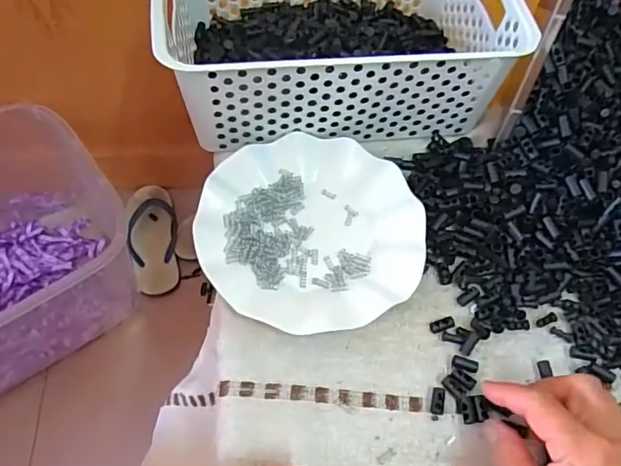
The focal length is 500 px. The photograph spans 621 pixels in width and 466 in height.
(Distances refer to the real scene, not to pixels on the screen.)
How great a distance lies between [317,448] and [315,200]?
203mm

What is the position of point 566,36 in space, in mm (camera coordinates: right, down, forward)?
(217, -166, 428)

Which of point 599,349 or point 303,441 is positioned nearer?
point 303,441

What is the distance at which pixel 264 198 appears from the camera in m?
0.43

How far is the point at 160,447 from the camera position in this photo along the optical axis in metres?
0.47

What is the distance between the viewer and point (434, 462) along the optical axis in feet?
1.13

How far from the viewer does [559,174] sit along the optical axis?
0.41 meters

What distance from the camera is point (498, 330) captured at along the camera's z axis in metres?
0.39

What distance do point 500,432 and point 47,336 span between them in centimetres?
74.4

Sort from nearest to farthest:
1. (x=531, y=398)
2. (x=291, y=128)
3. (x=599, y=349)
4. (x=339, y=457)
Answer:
(x=531, y=398) → (x=339, y=457) → (x=599, y=349) → (x=291, y=128)

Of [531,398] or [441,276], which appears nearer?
[531,398]

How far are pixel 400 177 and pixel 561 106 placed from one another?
140mm

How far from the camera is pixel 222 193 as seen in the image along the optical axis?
0.43 m

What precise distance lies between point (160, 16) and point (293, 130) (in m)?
0.14

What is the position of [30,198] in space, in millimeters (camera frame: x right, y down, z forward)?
(-538, -67, 969)

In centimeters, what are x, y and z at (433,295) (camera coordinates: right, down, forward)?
(10.0, 5.0, 40.9)

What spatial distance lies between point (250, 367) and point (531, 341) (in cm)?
21.9

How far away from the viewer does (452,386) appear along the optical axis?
36.9 cm

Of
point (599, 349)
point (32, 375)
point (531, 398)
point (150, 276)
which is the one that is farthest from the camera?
point (150, 276)

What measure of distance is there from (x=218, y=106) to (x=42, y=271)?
629mm

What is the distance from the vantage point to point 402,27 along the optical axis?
53.5cm

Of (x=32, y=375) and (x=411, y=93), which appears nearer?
(x=411, y=93)

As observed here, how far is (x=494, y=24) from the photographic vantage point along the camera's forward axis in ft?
1.51
